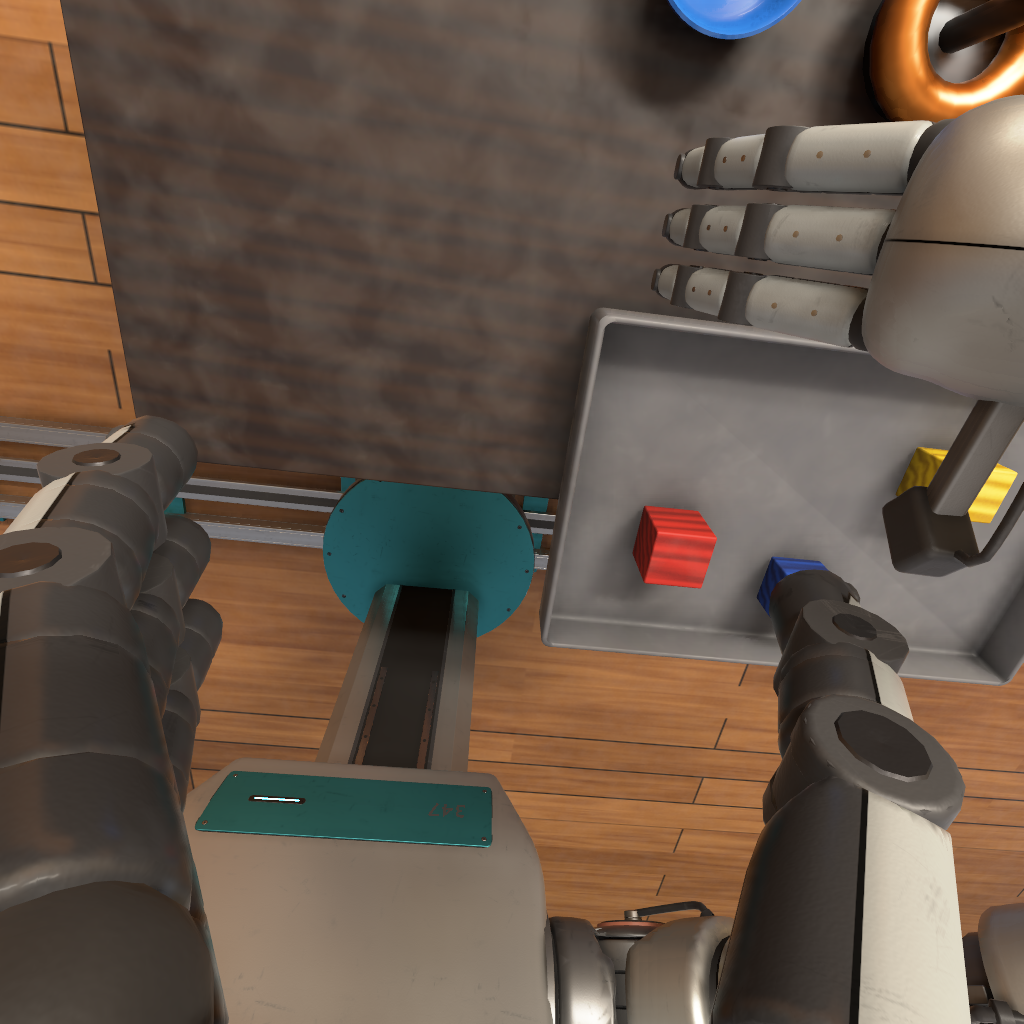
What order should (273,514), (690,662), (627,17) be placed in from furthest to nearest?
(690,662) > (273,514) > (627,17)

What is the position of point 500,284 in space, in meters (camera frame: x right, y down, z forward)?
(-0.009, -0.186, 0.461)

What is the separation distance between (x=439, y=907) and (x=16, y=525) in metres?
0.495

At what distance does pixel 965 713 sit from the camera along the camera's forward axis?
171.6 cm

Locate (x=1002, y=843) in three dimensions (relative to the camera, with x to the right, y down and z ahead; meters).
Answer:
(1.734, 1.172, 2.000)

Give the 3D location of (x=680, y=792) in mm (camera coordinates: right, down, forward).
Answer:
(554, 922, 1860)

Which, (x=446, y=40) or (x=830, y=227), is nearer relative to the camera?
(x=830, y=227)

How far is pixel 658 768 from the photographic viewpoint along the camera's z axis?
180.8cm

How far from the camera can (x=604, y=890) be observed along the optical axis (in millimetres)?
2098

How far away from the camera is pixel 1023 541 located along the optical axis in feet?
1.867

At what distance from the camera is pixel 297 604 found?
4.948 feet

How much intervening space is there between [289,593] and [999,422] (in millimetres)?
1533

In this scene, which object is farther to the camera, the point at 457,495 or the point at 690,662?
the point at 690,662

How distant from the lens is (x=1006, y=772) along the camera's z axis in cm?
183.6

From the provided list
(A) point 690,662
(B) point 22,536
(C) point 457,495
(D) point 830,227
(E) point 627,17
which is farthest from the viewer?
(A) point 690,662

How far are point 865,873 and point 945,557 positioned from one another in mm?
146

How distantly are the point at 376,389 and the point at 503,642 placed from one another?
117.7 centimetres

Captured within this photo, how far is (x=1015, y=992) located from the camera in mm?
271

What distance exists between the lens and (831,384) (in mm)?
495

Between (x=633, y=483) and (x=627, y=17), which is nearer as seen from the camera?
(x=627, y=17)

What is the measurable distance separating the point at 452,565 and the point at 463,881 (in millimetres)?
723

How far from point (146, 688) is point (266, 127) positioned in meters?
0.483

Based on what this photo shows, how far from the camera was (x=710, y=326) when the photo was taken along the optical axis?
0.435m
